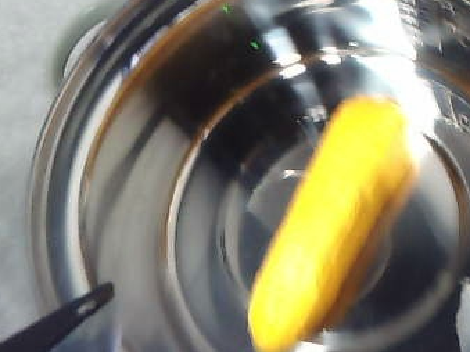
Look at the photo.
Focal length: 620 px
Input: How much reach is still needed along the approach axis to get level with the sage-green round steamer @ (161, 139)? Answer in a sentence.
Output: In the pointing direction, the distance still to close between the jaws and the sage-green round steamer @ (161, 139) is 7.8 inches.
Input: What advance is still needed to bring the fingertips level with the stubby yellow corn @ (332, 222)? Answer in a sentence.
Output: The remaining forward travel before the fingers are even with the stubby yellow corn @ (332, 222) is 5.4 inches.
Input: For alignment with the sage-green round steamer @ (161, 139), what lateral step should the arm take? Answer in a sentence.
Output: The lateral shift required before the jaws line up with the sage-green round steamer @ (161, 139) is 2.6 inches to the left.
Input: Relative to the hand, does the stubby yellow corn @ (332, 222) fall on the left or right? Answer in a sentence.
Output: To grasp the stubby yellow corn @ (332, 222), the jaws have to slide right.
